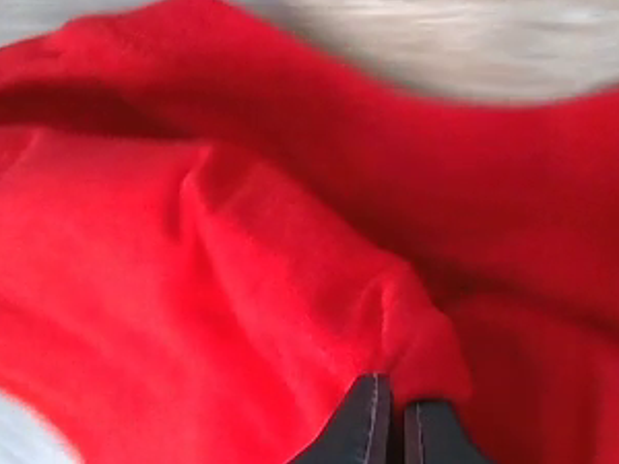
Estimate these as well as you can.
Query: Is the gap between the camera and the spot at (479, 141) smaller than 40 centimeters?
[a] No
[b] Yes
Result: b
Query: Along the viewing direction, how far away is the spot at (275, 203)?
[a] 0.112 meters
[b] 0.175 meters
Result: b
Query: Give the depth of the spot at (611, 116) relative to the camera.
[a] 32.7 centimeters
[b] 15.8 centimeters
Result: b
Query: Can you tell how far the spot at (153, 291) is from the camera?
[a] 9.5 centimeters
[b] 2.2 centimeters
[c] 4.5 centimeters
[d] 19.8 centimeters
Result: d
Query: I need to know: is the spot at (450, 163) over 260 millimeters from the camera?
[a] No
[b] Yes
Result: a
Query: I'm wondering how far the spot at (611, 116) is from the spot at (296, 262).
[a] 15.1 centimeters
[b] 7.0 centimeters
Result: b
